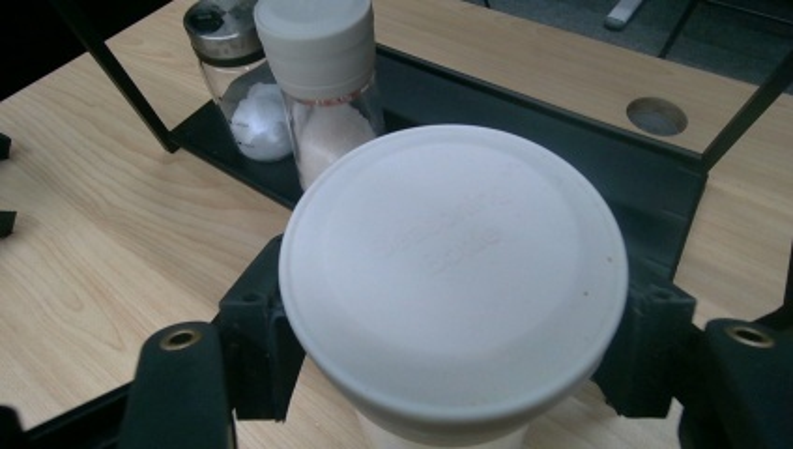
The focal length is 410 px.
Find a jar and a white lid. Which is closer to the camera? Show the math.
Jar: at (315, 32), depth ≈ 17.7 cm
White lid: at (453, 268), depth ≈ 6.9 cm
Comparison: 6.9 < 17.7
Closer to the camera: white lid
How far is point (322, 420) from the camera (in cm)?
23.0
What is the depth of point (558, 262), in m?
0.068
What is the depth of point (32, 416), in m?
0.237
